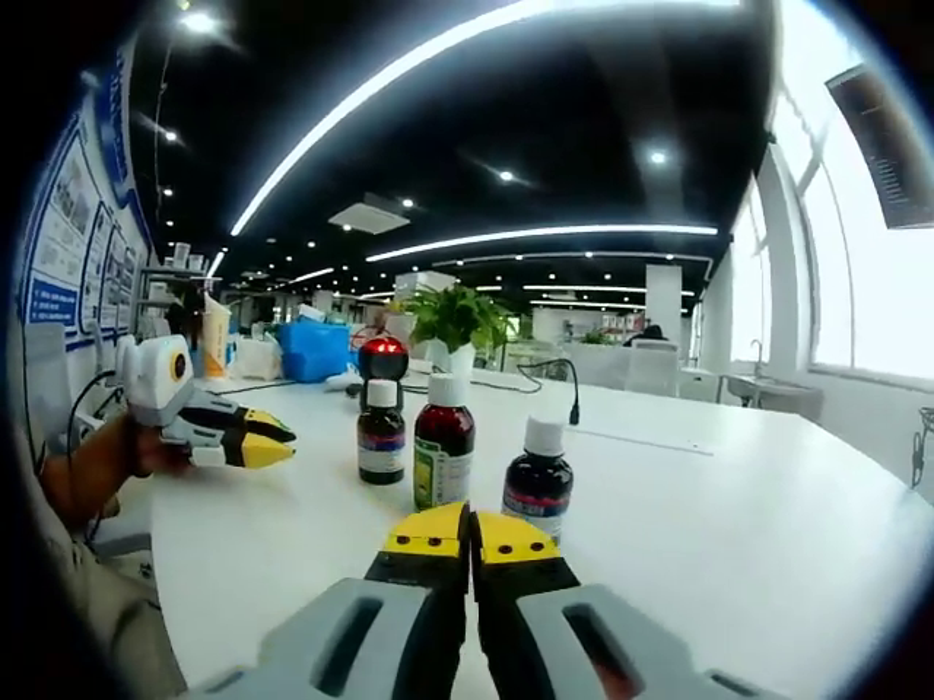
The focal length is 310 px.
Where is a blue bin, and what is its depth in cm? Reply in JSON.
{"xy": [315, 349], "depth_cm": 68.7}
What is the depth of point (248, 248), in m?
4.832
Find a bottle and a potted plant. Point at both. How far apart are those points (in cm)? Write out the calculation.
Bottle: at (445, 429), depth ≈ 22.3 cm
Potted plant: at (456, 317), depth ≈ 94.2 cm
Gap in the image plane ≈ 19.1 cm
Depth gap = 94.2 - 22.3 = 71.9 cm
Straight-line distance = √(gap in the image plane² + depth gap²) = √(19.1² + 71.9²) = 74.4 cm
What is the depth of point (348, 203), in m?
3.734
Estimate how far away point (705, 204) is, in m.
2.600
